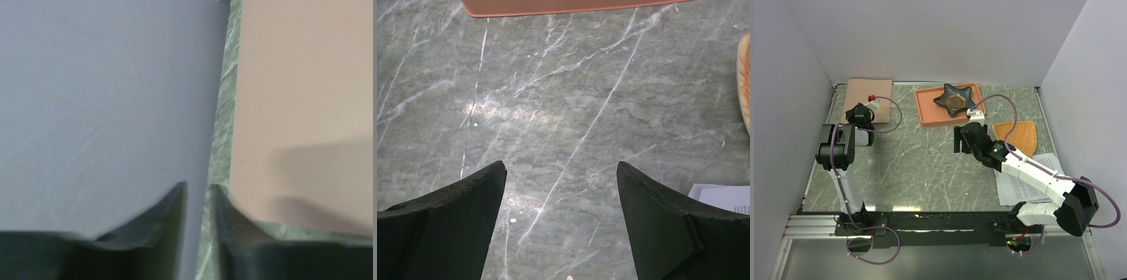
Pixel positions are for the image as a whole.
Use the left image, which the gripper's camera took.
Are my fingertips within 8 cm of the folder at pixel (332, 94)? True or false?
False.
